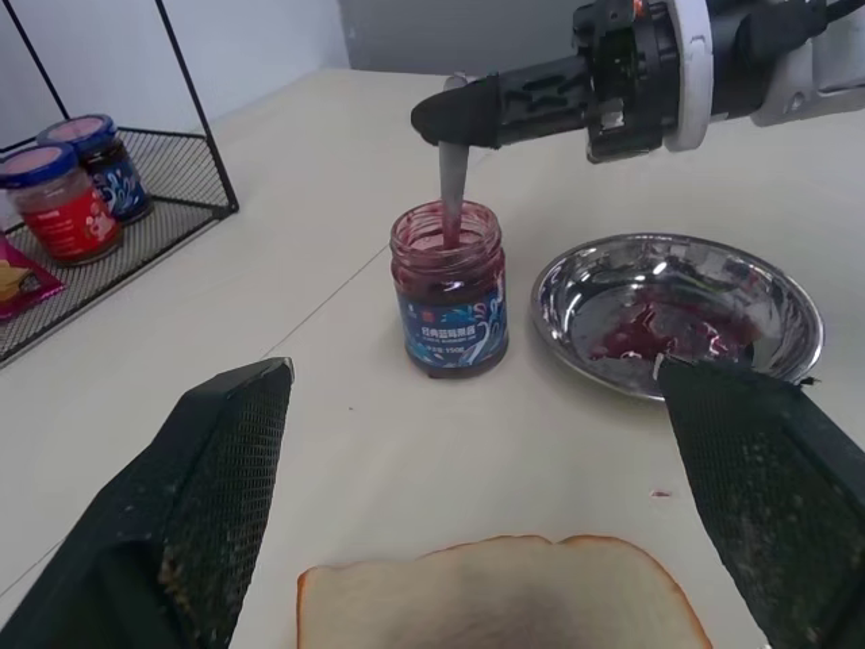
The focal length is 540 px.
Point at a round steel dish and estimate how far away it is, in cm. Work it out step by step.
Location: (677, 313)
Edge pixels: (539, 330), (807, 295)
Size in pixels = sqrt((807 - 539)^2 + (330 - 295)^2) = 270 px
Actual size: about 13.4 cm
Depth = focal length * actual size / size in pixels = 540 * 13.4 / 270 = 26.8 cm
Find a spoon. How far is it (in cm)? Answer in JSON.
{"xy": [452, 181], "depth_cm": 24.3}
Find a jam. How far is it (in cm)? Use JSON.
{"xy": [449, 229], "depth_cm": 25.4}
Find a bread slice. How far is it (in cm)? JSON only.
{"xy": [504, 594], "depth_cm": 18.7}
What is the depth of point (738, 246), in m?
0.341
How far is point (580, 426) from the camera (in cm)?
24.8
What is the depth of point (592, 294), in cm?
31.1
